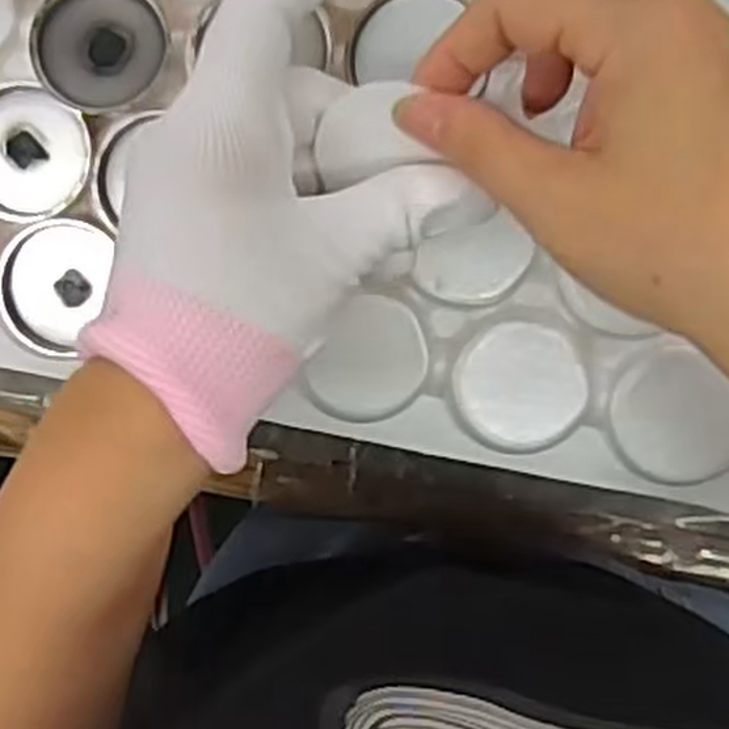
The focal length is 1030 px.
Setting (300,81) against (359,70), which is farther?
(359,70)

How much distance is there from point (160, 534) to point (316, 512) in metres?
0.354

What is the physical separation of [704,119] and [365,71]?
14.0cm

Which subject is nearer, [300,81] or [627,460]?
[300,81]

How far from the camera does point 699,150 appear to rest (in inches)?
9.42

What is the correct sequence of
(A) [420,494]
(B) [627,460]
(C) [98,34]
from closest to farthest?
(C) [98,34] < (B) [627,460] < (A) [420,494]

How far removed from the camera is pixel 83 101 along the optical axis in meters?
0.345

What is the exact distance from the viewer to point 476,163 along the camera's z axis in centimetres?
27.4

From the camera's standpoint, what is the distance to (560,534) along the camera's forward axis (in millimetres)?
659

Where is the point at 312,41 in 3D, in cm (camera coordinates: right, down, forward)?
(-1.7, -11.1, 34.3)

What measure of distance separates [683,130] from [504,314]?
0.145m

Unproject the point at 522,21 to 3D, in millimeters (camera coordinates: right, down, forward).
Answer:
(40, -87, 260)

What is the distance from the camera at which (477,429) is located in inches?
15.10

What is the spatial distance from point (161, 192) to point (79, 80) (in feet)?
0.336

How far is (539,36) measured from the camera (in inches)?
10.12

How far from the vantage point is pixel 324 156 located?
30.2 centimetres

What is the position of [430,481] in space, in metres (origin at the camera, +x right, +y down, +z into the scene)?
(0.038, 0.069, 0.652)

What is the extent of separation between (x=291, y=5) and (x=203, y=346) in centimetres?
9.6

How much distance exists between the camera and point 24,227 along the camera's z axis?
1.168ft

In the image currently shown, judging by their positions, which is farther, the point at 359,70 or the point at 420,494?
the point at 420,494

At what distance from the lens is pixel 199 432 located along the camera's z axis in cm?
26.8

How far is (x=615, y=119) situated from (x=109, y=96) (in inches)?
7.20

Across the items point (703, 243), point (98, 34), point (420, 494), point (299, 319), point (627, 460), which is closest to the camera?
point (703, 243)
